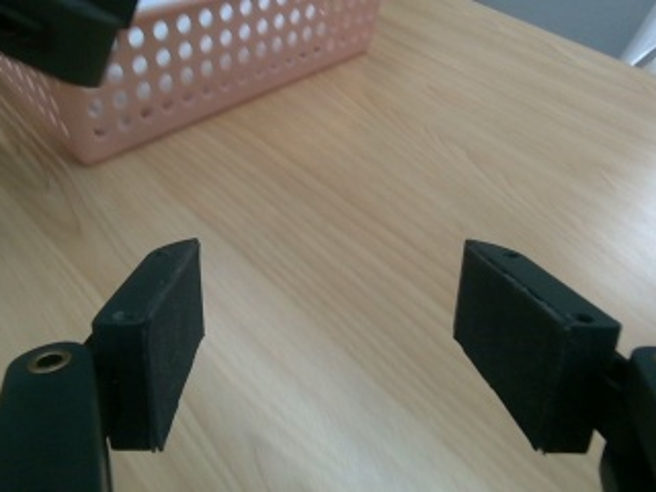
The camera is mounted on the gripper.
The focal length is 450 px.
1. what depth is the basket at pixel 228,62 at
(in centimetres) Leave out the unit.
28.6
2. what depth is the surface at 517,441 at
(in centimetres) Leave out the unit.
18.8
3. what depth is the surface at 613,269 at
(in centimetres) Leave out the unit.
26.4
